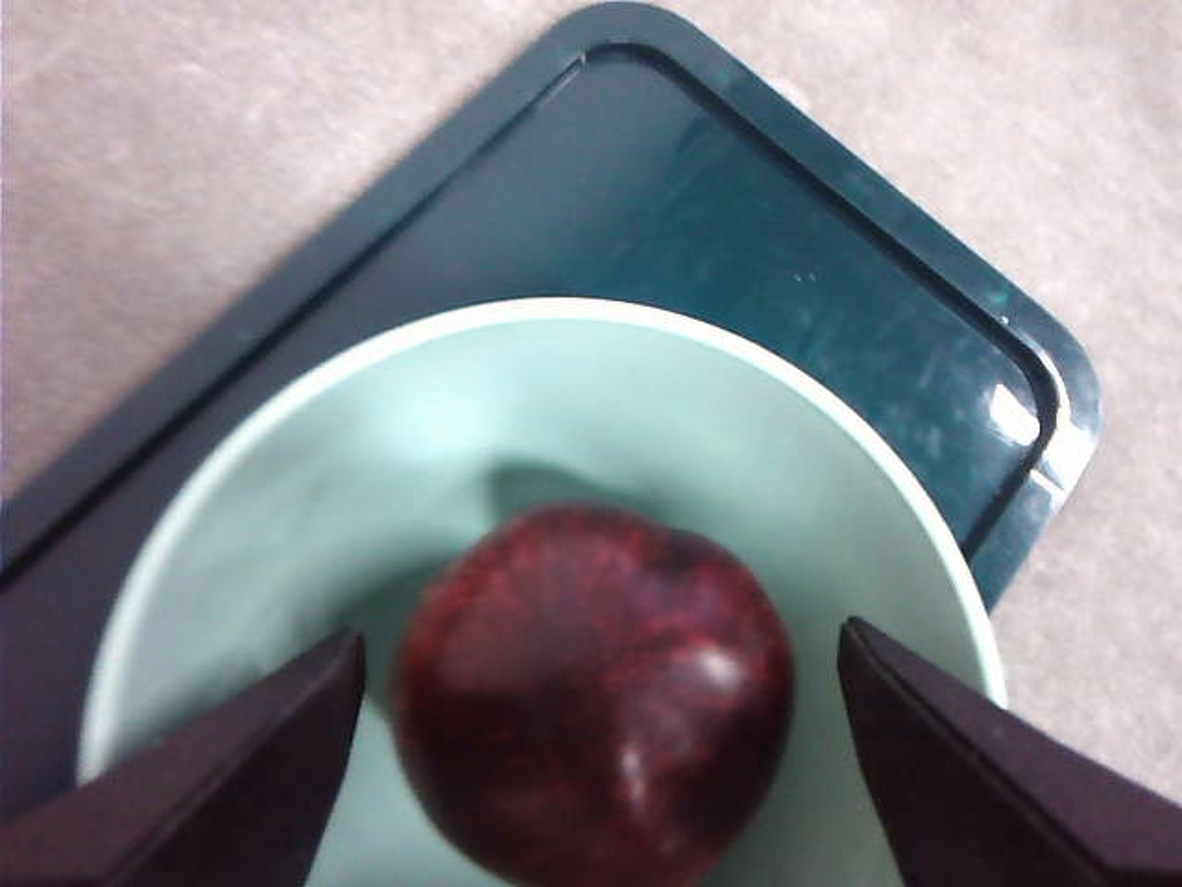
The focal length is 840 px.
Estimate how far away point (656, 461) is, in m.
0.158
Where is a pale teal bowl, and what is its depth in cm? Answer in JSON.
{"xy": [331, 498], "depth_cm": 13.8}
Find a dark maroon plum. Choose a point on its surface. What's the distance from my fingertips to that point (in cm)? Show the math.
Where the fingertips would meet: pixel (611, 646), depth ≈ 12.3 cm
Dark maroon plum: pixel (591, 693), depth ≈ 10.8 cm
Ahead = object depth - fingertip depth = 10.8 - 12.3 = -1.5 cm
Right of the fingertips ≈ -0.3 cm
Down from the fingertips ≈ 0.2 cm
Straight-line distance = sqrt(ahead^2 + right^2 + down^2) = sqrt((-1.5)^2 + (-0.3)^2 + 0.2^2) = 1.5 cm
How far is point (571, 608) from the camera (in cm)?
11.4
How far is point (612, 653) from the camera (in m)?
0.110
